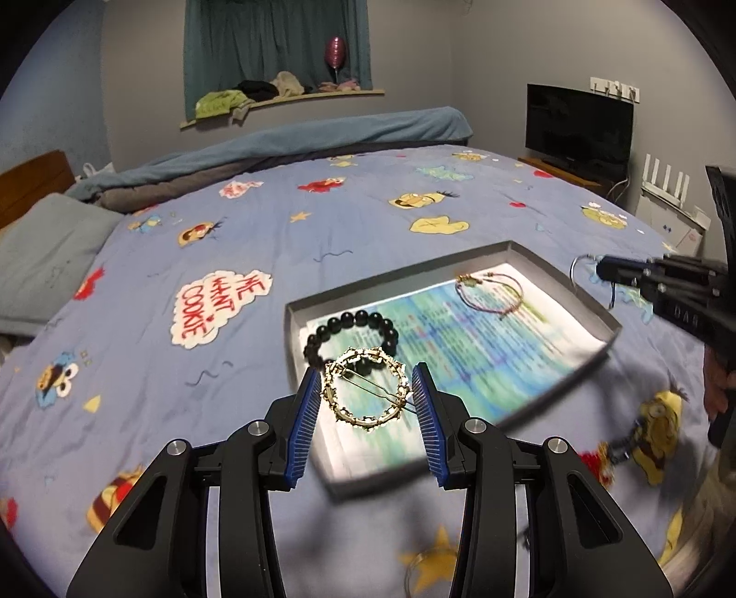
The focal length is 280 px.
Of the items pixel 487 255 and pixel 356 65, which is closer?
pixel 487 255

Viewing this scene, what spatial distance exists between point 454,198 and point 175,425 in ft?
2.007

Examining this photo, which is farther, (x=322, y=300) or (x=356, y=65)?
(x=356, y=65)

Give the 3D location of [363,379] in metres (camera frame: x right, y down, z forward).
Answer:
(-0.004, 0.065, 0.240)

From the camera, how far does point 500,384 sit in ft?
0.714

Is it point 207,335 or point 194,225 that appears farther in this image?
point 194,225

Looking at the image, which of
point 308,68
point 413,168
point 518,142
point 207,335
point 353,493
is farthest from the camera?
point 308,68

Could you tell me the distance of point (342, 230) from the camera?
0.470 metres

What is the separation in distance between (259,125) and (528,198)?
2009 millimetres

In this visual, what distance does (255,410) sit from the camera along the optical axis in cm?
22.1

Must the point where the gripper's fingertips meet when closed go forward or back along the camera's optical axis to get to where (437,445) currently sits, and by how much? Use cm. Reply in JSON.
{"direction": "back", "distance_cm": 5.9}

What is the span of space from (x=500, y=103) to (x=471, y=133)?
920 mm

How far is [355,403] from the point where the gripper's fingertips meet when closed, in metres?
0.103

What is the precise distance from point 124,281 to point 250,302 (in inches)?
13.20

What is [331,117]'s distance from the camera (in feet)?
6.196

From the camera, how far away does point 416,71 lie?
5.887 feet

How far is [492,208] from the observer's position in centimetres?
51.3

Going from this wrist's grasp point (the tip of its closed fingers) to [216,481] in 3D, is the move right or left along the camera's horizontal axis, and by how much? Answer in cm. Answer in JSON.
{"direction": "left", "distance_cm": 4.2}

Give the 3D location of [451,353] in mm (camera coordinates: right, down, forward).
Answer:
(77, 46, 251)

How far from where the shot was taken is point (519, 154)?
155.0 cm

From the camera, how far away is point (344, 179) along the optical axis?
73.3 centimetres

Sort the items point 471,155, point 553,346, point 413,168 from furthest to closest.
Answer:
point 471,155 > point 413,168 > point 553,346

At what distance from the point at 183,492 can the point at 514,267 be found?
39.0cm

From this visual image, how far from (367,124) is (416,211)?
77.3 cm

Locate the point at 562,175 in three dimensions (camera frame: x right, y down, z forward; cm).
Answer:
(99.7, -65.7, 109.4)

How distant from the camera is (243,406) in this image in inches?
8.78

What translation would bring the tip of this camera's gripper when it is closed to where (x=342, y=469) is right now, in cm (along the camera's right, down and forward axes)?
(-1.8, 8.3, 4.6)
